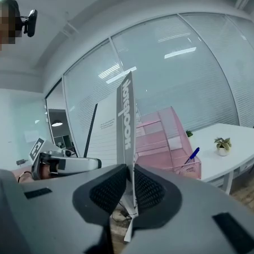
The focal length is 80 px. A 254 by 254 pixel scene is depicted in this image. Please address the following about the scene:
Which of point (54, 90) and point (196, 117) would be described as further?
point (54, 90)

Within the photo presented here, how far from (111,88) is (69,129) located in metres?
0.999

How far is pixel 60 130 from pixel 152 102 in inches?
180.93

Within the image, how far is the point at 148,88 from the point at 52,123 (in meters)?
4.436

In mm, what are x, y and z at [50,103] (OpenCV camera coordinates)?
(-2152, -643, 1915)

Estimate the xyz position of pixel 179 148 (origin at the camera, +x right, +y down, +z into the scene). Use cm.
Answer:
(34.3, 14.2, 50.3)

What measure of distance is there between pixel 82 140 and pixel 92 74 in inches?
39.27

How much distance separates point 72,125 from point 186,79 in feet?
5.479

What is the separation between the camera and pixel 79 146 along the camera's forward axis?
1.269m

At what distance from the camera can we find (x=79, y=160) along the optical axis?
0.396 feet

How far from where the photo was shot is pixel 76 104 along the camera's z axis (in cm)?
120.8

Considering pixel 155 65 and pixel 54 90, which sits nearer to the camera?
pixel 155 65

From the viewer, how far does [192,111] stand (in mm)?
686

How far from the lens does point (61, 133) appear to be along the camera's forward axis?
3.694m

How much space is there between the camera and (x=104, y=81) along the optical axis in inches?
39.15

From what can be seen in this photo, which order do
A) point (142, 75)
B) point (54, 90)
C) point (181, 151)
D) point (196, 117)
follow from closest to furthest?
point (181, 151) < point (196, 117) < point (142, 75) < point (54, 90)

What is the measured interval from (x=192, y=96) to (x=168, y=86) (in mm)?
248

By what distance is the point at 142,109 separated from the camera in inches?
33.83

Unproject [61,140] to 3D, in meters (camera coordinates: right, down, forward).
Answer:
(-3.447, 0.721, 3.899)

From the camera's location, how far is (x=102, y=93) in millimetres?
1020

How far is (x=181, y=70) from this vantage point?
66.7cm

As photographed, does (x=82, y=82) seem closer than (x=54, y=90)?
Yes

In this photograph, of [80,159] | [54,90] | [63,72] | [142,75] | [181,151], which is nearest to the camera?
[80,159]
